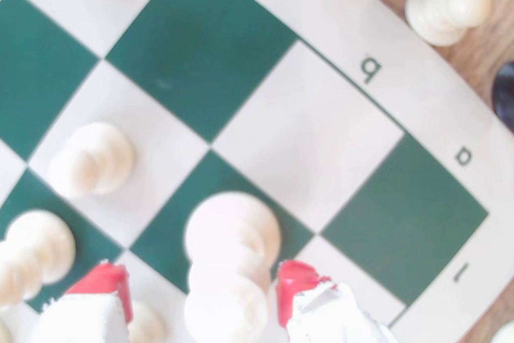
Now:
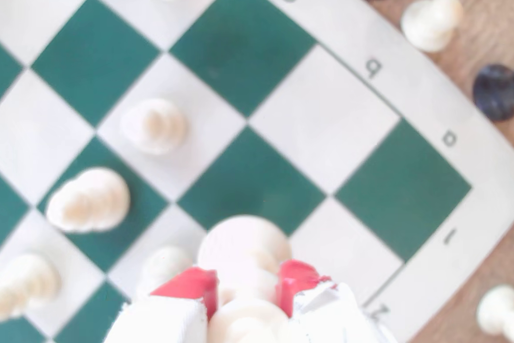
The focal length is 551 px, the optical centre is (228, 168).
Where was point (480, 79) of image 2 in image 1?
[502, 82]
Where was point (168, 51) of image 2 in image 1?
[106, 58]
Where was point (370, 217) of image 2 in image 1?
[367, 255]
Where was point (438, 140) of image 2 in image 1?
[450, 159]
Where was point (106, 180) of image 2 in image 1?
[45, 227]
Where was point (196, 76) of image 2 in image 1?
[143, 90]
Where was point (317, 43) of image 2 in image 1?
[298, 39]
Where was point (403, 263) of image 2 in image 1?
[406, 306]
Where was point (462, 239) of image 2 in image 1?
[475, 274]
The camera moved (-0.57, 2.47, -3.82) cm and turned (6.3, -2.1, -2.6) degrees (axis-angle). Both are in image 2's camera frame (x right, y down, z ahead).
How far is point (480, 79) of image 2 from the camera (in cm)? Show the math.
In image 1: (502, 82)
Lens distortion: too large to triangulate
Depth by eye ≈ 16.9 cm
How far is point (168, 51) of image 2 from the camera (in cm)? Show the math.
In image 1: (106, 58)
Lens distortion: too large to triangulate
Depth by eye ≈ 18.1 cm
